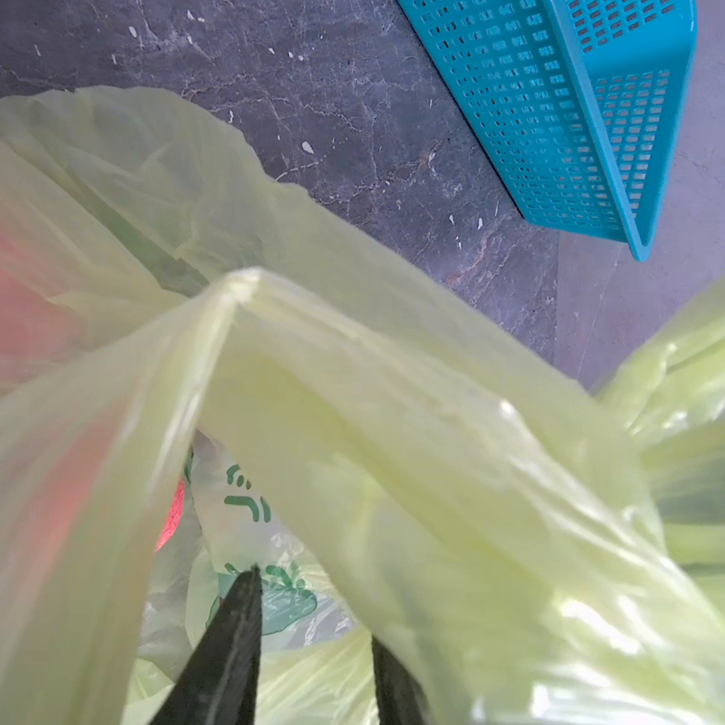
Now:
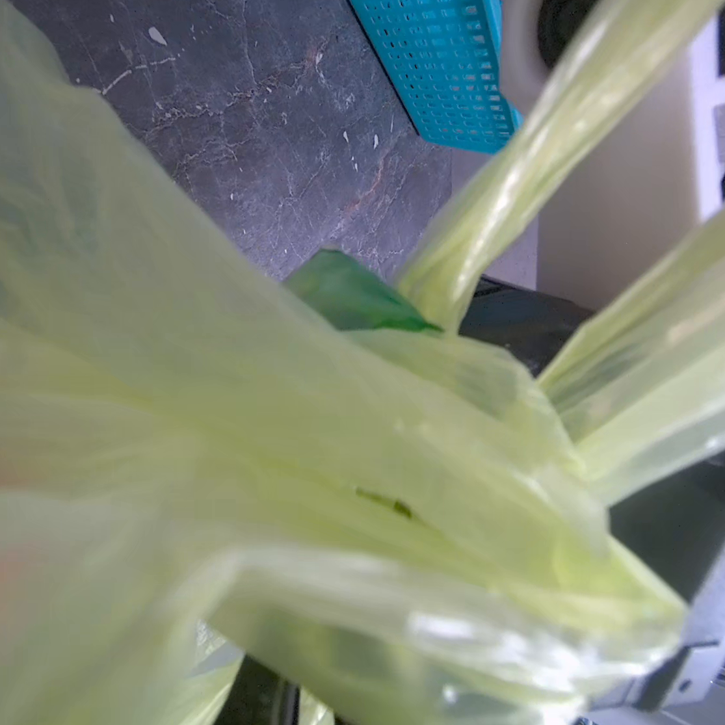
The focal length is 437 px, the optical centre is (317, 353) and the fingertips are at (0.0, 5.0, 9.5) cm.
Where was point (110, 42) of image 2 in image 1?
[275, 154]
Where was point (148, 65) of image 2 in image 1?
[299, 168]
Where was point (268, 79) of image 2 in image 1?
[387, 174]
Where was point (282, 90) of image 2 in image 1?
[398, 183]
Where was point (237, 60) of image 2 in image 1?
[364, 161]
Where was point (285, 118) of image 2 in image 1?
[399, 204]
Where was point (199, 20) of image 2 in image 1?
[339, 134]
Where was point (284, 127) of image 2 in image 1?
[398, 211]
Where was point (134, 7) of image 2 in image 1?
[294, 129]
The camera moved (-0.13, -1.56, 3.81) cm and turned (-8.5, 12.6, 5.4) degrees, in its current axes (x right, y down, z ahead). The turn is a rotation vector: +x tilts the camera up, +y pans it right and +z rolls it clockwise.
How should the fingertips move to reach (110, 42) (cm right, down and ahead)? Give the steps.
Same point in image 1: (275, 154)
Lens distortion: small, but non-square pixels can throw off triangulation
Depth ≈ 18.0 cm
Right of the camera ≈ -8.6 cm
Down from the camera ≈ -12.0 cm
Offset = (right, down, depth) - fingertips = (-8.6, -12.0, 18.0) - (0.0, 5.0, 9.5) = (-8.6, -17.0, 8.5) cm
Between the fingers? no
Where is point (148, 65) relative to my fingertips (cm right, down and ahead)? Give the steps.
Same point in image 1: (299, 168)
Lens distortion: small, but non-square pixels can throw off triangulation
Depth ≈ 19.4 cm
Right of the camera ≈ -7.5 cm
Down from the camera ≈ -12.0 cm
Offset = (right, down, depth) - fingertips = (-7.5, -12.0, 19.4) - (0.0, 5.0, 9.5) = (-7.5, -17.0, 9.9) cm
Between the fingers? no
